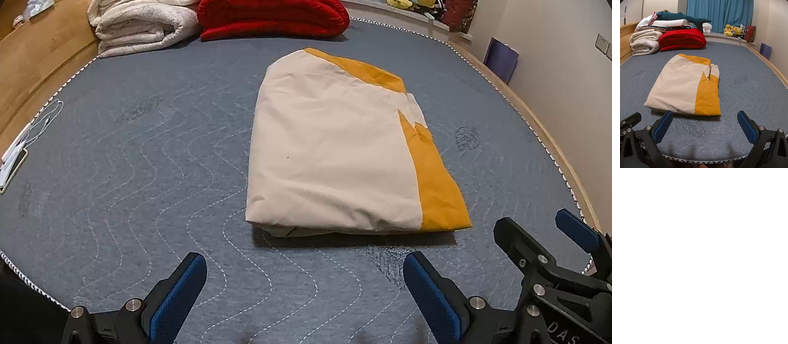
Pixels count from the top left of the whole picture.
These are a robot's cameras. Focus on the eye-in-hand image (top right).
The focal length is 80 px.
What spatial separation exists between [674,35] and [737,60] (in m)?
0.697

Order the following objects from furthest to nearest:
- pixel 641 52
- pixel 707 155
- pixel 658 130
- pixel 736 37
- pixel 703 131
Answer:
pixel 736 37
pixel 641 52
pixel 703 131
pixel 707 155
pixel 658 130

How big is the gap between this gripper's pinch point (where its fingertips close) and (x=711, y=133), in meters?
0.108

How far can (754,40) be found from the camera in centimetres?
114.8

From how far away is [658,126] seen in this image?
6.7 cm

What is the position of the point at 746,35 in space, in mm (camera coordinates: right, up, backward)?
(788, 928, -1149)

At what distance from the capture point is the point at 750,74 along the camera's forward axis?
16.88 inches

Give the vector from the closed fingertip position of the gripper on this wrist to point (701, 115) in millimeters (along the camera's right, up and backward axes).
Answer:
(-7, -43, -82)

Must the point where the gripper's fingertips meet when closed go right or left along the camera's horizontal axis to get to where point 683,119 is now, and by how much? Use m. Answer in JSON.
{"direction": "left", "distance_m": 0.062}

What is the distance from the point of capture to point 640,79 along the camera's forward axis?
37.3 cm

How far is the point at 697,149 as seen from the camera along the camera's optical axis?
0.148 metres

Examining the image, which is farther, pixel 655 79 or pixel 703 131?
pixel 655 79

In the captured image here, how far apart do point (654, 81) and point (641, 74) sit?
0.185m

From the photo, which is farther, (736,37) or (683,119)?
(736,37)

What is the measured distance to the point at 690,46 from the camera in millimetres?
834

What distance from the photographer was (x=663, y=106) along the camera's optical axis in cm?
21.2

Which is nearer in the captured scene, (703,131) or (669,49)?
(703,131)

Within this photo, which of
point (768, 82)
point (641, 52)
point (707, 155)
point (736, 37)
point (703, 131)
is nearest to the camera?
point (707, 155)

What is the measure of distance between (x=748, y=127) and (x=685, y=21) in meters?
1.090

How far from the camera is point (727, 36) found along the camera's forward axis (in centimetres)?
116.8

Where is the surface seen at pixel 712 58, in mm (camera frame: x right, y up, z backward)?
(59, 186, -571)

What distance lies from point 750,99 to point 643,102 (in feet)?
1.420

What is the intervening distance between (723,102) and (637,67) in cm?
71.5

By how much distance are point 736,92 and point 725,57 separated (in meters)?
0.393

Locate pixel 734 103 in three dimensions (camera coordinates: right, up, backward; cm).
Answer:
(11.0, -6.9, -26.5)

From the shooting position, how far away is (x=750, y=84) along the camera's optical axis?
1.149 feet

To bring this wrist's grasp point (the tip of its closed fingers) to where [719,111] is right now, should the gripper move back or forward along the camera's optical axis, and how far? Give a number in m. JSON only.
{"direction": "forward", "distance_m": 0.087}
